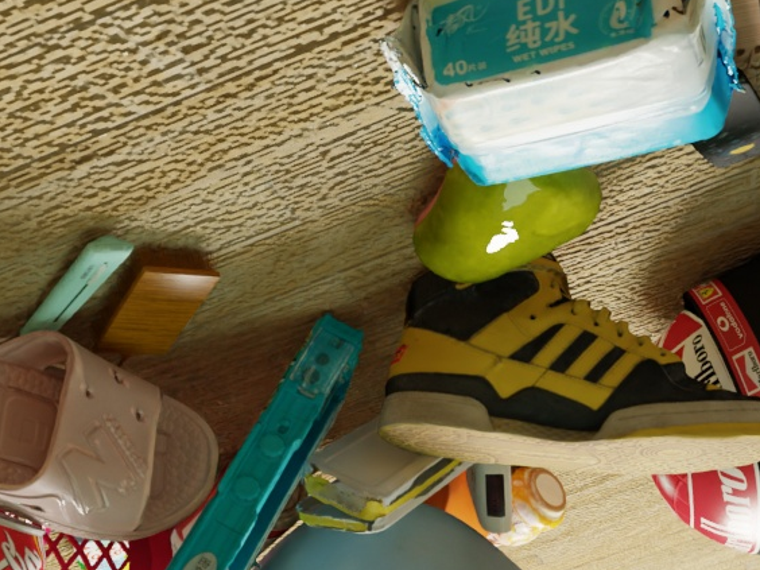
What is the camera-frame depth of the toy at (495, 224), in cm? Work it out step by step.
Edges: (416, 221), (591, 224)
True size across the view: about 9.2 cm
Size in pixels = sqrt((591 - 416)^2 + (224 - 221)^2) = 175 px
Focal length: about 1240 px
Distance = focal length * true size / size in pixels = 1240 * 9.2 / 175 = 65.2 cm
